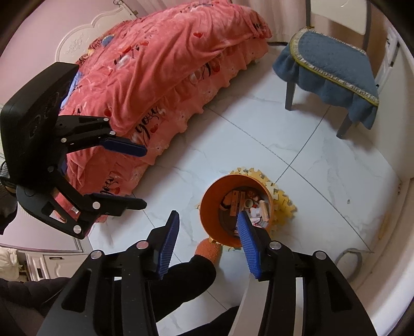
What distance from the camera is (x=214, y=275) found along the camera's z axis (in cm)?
64.0

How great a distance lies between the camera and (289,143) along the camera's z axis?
2.447ft

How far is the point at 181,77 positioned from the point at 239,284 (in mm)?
1033

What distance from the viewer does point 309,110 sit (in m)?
0.74

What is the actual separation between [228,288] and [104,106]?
40.76 inches

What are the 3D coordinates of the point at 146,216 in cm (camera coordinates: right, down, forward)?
(-37.6, 25.9, 94.4)

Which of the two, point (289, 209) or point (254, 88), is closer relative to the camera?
point (289, 209)

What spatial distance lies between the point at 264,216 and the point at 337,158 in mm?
526

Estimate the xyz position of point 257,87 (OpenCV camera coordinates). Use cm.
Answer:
(33.8, -57.5, 89.2)

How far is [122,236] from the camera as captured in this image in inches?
39.06

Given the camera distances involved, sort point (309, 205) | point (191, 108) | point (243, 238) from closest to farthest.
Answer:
point (243, 238) < point (309, 205) < point (191, 108)

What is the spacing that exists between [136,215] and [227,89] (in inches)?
41.02

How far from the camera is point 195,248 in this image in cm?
78.2

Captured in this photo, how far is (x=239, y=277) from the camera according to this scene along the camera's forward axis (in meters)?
0.67

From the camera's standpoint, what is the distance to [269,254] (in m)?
0.07

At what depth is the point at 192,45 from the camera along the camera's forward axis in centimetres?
53.6

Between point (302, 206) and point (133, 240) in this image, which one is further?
point (133, 240)
